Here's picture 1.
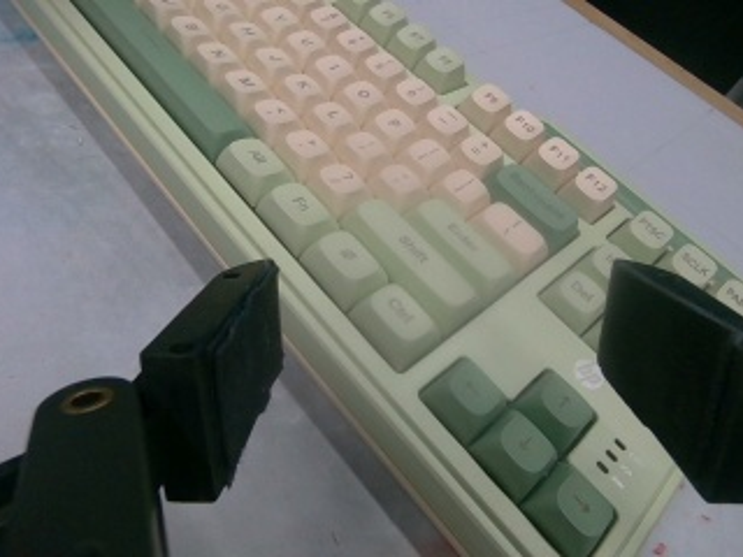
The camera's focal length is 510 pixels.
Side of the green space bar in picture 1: left.
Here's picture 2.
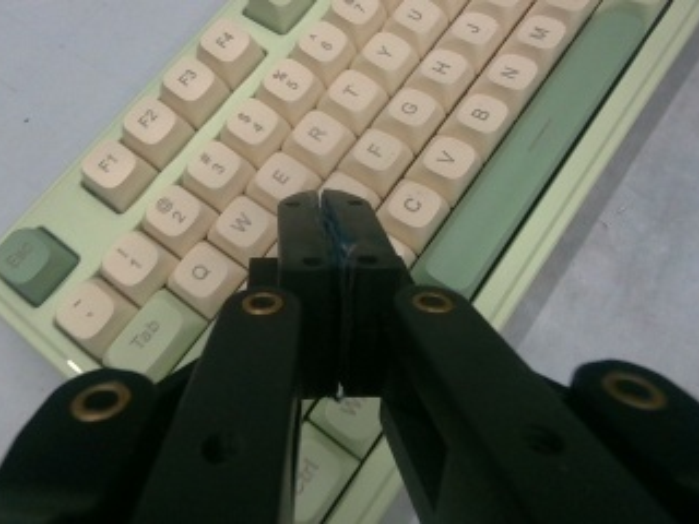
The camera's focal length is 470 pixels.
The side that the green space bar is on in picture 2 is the right.
